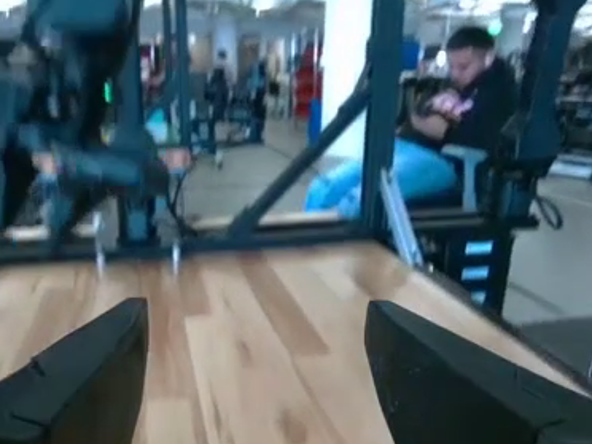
Input: Is point (53,59) nearer the camera than point (118,422) is? (yes/no)
Output: No.
Input: what is distance between point (327,334) and point (293,354)
Use centimetres.
Output: 5.5
Input: Does point (237,164) sit beyond the 220 cm mark from the camera? (yes/no)
Output: Yes.
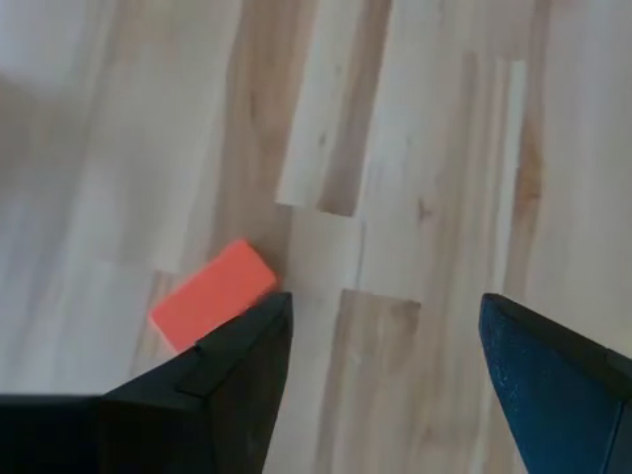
Input: Is point (402,187) nearer the camera than point (260,428) is? (yes/no)
Output: No.
Input: what is distance between point (24,269) and point (590,183)
Use centimetres.
Output: 31.9
Input: Does point (24,269) sit beyond the 40 cm mark from the camera? (yes/no)
Output: No.
